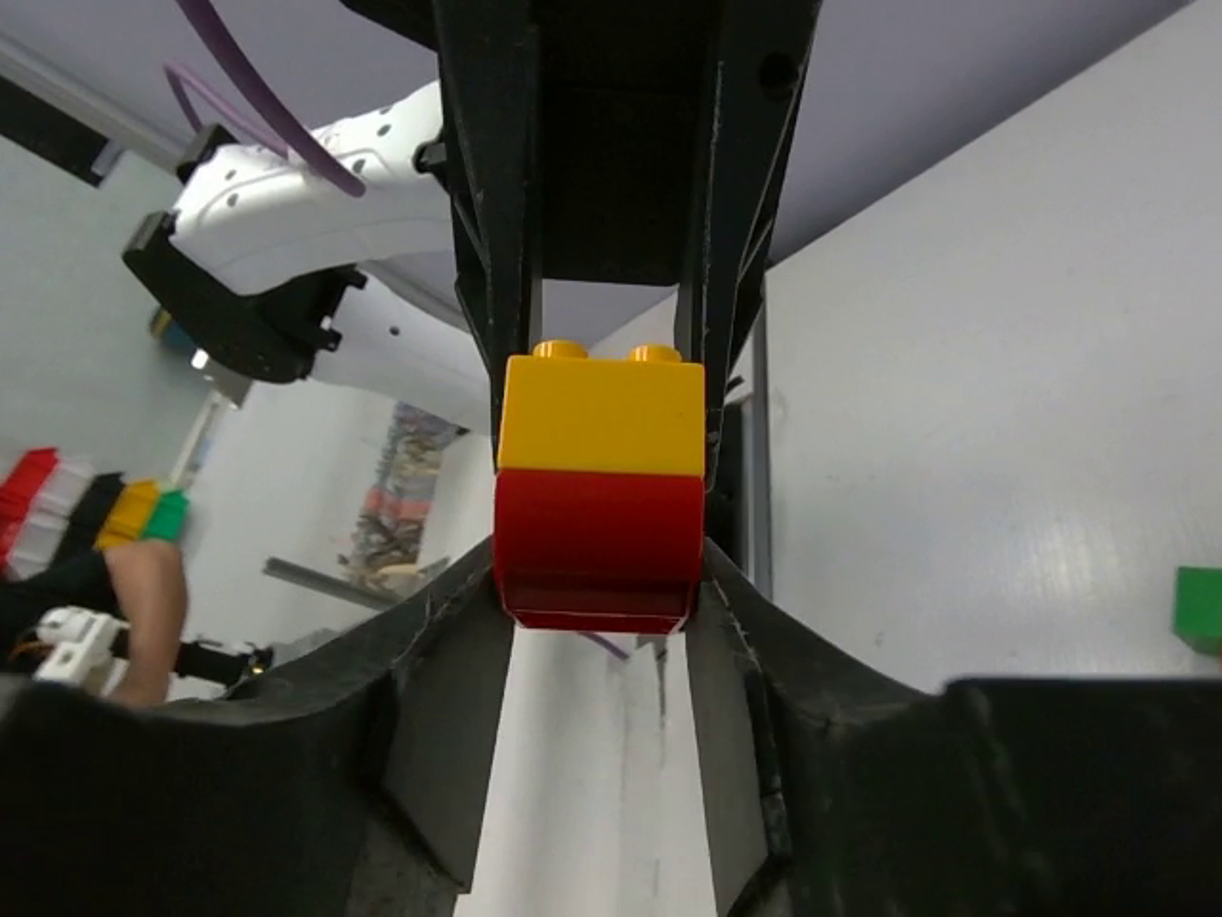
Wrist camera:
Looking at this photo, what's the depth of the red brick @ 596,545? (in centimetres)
About 11.4 cm

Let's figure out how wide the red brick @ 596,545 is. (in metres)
About 0.031 m

